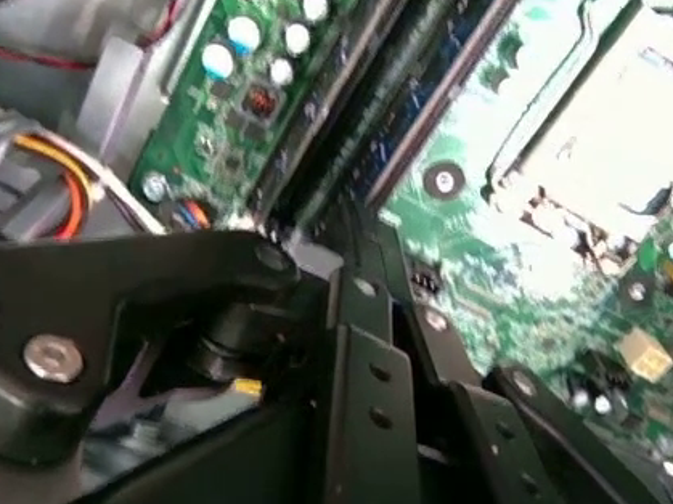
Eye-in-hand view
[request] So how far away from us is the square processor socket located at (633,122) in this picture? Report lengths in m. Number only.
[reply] 0.178
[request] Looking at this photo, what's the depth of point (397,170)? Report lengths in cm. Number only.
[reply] 18.2
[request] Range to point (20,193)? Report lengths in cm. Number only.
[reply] 19.3
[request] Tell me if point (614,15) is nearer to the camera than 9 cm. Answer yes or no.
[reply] no
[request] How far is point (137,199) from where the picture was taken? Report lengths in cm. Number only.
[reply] 18.9
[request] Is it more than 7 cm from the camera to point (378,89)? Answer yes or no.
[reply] yes
